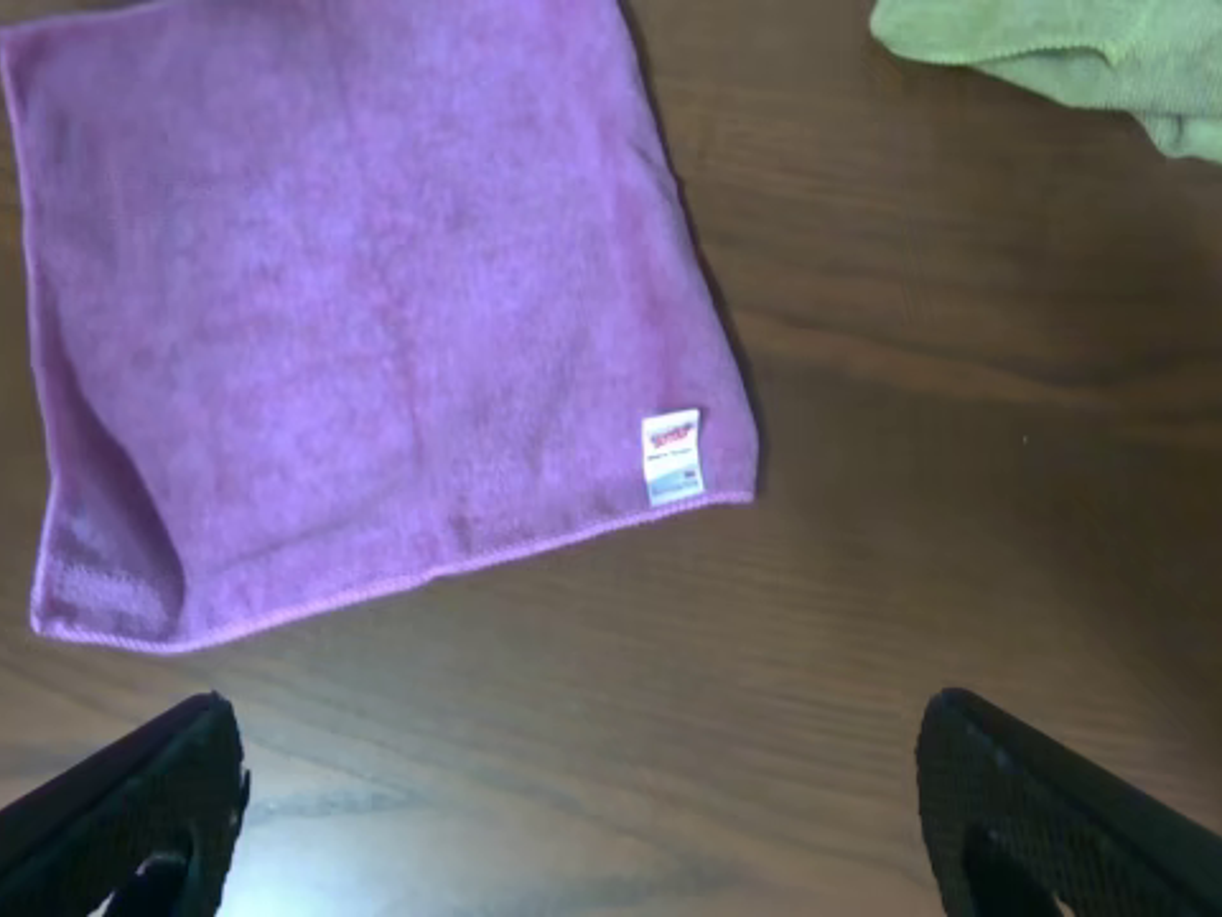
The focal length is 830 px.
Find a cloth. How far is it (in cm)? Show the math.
Position in the image: (375, 317)
Edge pixels: (32, 334), (705, 293)
Apparent span = √((705 − 32)² + (334 − 293)²) = 674 px
Real span ≈ 27.6 cm
Distance from the camera = focal length × real span / apparent span = 830 × 27.6 / 674 = 34.0 cm
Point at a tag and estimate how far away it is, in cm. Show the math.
Position in the image: (673, 480)
Edge pixels: (669, 414), (675, 501)
Apparent span = √((675 − 669)² + (501 − 414)²) = 87 px
Real span ≈ 3.3 cm
Distance from the camera = focal length × real span / apparent span = 830 × 3.3 / 87 = 31.5 cm
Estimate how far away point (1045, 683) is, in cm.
28.4
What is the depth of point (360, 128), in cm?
35.9
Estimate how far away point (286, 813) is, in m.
0.290
